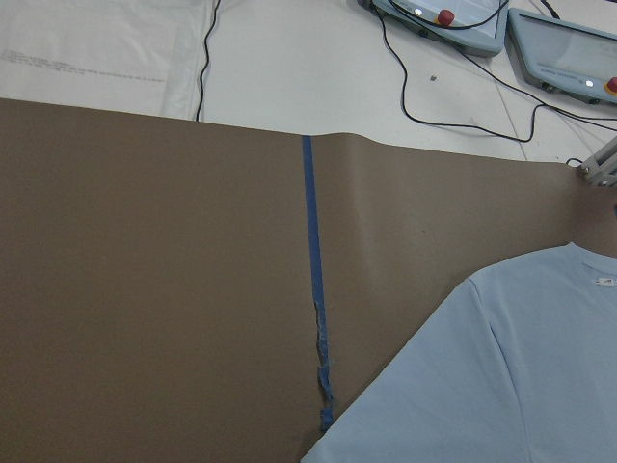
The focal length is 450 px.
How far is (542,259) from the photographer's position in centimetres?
48.6

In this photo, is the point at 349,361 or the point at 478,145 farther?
the point at 478,145

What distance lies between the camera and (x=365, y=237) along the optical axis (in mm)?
445

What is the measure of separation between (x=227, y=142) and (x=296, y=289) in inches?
6.88

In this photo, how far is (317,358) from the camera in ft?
1.22

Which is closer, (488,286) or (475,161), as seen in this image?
(488,286)

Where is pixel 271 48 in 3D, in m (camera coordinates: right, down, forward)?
(-0.060, -0.297, 0.719)

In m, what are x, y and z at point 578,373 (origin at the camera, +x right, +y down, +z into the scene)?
(0.256, 0.132, 0.423)

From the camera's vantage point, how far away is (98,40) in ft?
2.08

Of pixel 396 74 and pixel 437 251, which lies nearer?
pixel 437 251

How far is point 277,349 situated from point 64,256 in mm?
188

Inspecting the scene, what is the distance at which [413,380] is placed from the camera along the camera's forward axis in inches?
14.99

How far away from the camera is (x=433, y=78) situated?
0.79m

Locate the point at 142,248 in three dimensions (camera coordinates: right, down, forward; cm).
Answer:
(-14.2, 1.2, 38.3)

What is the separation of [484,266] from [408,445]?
202 mm

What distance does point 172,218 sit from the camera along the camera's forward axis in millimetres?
404

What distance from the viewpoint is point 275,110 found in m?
0.65

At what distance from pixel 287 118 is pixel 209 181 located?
0.25m

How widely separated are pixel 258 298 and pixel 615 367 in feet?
1.17

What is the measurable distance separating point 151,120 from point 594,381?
0.50 m

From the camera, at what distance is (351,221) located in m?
0.45

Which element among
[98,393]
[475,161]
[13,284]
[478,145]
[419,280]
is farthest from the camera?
[478,145]

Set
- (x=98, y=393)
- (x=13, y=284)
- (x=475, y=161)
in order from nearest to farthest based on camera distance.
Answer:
(x=98, y=393) < (x=13, y=284) < (x=475, y=161)
